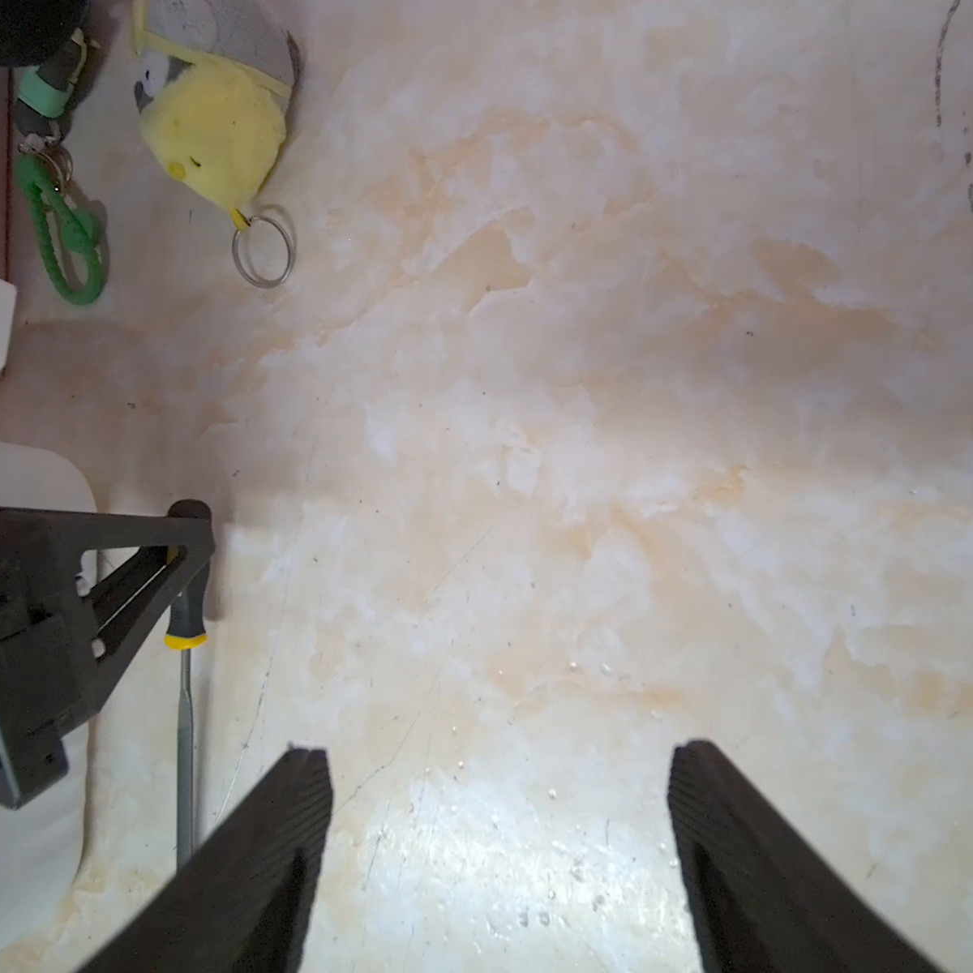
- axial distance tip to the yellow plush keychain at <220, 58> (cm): 20
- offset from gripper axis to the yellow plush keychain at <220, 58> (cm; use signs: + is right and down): -11, -13
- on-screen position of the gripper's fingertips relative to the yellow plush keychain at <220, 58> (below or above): below
